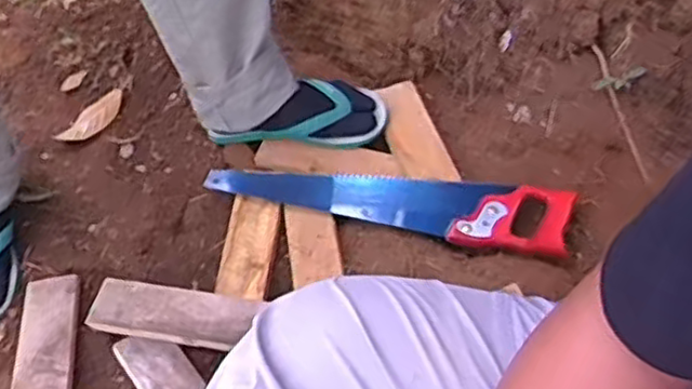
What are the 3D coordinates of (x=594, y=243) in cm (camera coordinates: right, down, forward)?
(29.9, 5.9, 88.9)

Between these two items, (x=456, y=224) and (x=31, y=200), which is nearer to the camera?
(x=456, y=224)

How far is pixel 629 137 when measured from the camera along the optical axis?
891 mm

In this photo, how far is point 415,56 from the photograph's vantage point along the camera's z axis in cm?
101.1

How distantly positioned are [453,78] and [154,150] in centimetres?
44.4

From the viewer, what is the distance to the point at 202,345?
2.805 ft

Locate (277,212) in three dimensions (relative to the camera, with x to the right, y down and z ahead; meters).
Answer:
(-0.087, 0.023, 0.939)

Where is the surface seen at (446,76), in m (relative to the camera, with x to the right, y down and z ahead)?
(0.136, -0.161, 1.003)

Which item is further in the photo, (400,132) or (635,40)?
(400,132)

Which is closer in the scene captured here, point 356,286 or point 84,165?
point 356,286

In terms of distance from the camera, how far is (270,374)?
58.8 cm

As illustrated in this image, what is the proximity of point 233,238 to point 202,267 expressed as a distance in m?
0.055

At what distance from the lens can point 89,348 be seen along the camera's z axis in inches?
34.17

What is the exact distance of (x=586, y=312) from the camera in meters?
0.507

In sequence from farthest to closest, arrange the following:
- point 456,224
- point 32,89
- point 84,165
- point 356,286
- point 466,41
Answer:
point 32,89 → point 84,165 → point 466,41 → point 456,224 → point 356,286

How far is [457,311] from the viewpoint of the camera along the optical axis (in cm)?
59.9

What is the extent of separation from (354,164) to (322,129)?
0.212 feet

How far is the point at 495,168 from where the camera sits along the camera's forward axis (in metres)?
0.949

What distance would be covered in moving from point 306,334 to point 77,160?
24.83 inches

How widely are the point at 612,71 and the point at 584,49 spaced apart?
54 mm

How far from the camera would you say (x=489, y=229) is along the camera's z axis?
0.856 meters

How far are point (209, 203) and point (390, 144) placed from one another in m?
0.258

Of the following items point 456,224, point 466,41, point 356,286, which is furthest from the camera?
point 466,41
